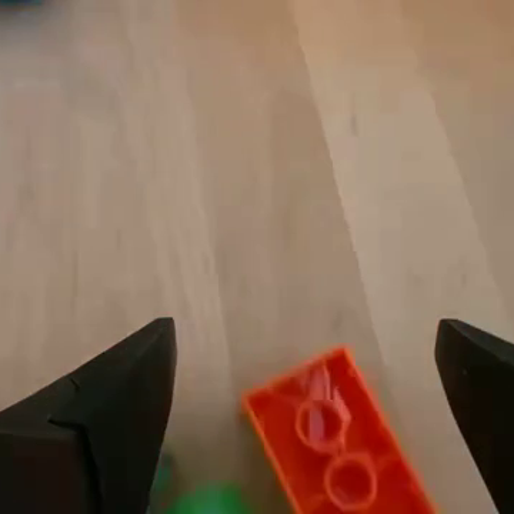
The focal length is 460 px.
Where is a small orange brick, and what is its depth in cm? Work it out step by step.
Position in the image: (334, 450)
Opposite edges: (281, 482), (389, 428)
Size in pixels = √((389 - 281)² + (482 - 428)²) = 121 px
Physical size ≈ 3.0 cm
Distance = focal length × physical size / size in pixels = 460 × 3.0 / 121 = 11.4 cm
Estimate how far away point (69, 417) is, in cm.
6.2
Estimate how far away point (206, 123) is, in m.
0.175
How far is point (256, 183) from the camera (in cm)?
16.6
